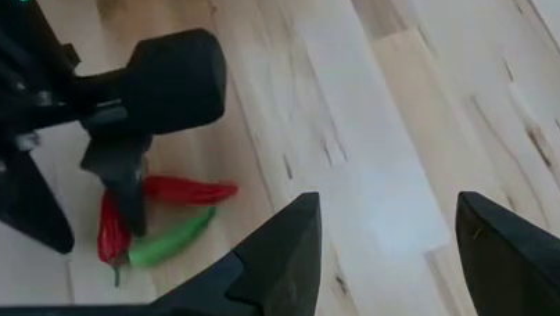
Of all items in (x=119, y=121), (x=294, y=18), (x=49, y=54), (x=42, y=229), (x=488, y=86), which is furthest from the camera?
(x=294, y=18)

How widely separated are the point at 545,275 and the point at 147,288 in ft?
0.816

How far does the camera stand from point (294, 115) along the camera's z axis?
0.301 metres

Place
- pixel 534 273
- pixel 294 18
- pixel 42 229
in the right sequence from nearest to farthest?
pixel 534 273 → pixel 42 229 → pixel 294 18

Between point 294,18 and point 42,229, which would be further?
point 294,18

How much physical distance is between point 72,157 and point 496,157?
0.273 metres

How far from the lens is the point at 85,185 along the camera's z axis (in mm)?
299

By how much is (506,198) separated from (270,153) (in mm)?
154

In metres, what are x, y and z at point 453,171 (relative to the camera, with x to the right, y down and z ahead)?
(0.113, 0.009, 0.278)

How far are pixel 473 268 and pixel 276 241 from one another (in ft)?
0.141

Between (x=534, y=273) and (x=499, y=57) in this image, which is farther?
(x=499, y=57)

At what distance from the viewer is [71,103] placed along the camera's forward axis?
225 mm

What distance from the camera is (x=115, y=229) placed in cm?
27.8

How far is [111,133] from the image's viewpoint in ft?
0.773

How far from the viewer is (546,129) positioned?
280 millimetres

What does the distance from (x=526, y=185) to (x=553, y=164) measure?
1.00 inches

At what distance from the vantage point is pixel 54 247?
0.884ft

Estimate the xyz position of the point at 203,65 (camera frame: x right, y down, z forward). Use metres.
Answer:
(-0.034, -0.042, 0.209)

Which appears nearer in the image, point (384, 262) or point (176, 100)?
point (176, 100)

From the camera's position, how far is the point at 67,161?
305 mm

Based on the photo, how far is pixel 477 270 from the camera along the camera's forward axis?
87 millimetres

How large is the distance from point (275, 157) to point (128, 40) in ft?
0.446

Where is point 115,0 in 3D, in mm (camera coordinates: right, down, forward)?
(-118, -115, 341)
